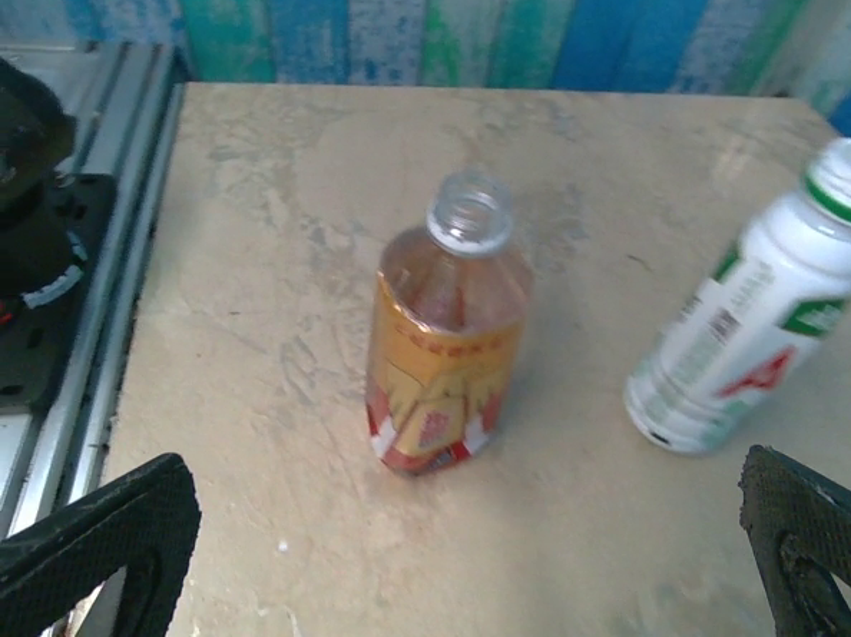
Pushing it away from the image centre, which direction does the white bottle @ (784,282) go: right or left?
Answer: right
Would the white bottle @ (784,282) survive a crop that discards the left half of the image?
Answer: yes
